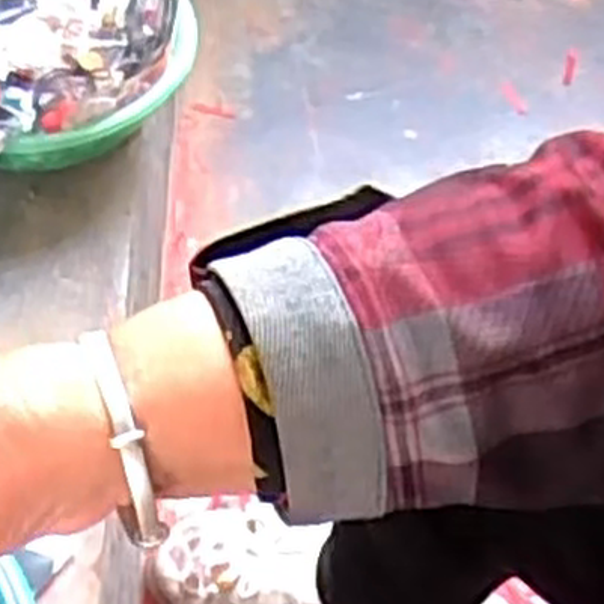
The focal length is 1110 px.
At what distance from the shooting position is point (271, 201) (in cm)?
108.6

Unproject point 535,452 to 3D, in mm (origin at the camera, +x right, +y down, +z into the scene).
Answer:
(66, 43, 329)

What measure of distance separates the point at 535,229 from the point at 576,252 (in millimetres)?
13

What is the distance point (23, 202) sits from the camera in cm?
80.2

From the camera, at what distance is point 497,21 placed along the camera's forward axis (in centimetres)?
125.7

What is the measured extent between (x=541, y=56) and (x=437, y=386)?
97.8 centimetres

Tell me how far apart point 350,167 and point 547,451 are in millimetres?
812

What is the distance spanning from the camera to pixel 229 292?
30.7 centimetres

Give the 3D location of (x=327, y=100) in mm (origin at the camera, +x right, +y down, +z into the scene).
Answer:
(26, -215, 1185)

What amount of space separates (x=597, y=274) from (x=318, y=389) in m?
0.086

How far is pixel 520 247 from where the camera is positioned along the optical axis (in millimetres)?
318

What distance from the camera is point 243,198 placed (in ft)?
3.540

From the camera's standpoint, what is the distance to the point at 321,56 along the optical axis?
4.024ft

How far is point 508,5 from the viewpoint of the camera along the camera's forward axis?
1.282 meters

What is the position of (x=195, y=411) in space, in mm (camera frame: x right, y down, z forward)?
(-28, 29, 292)

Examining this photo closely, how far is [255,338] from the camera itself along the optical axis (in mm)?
298
